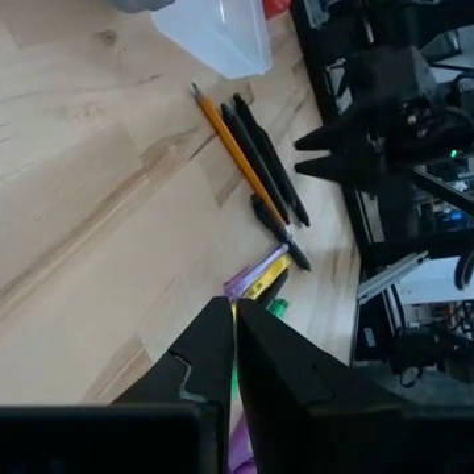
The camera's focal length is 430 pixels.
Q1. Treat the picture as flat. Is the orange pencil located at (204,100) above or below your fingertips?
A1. above

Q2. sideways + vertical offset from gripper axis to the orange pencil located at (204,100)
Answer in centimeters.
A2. left: 0.4 centimeters; up: 4.6 centimeters

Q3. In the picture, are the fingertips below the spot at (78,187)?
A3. yes

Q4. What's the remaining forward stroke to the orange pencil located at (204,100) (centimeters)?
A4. approx. 22.2 centimeters

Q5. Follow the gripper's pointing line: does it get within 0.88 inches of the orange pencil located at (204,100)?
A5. no

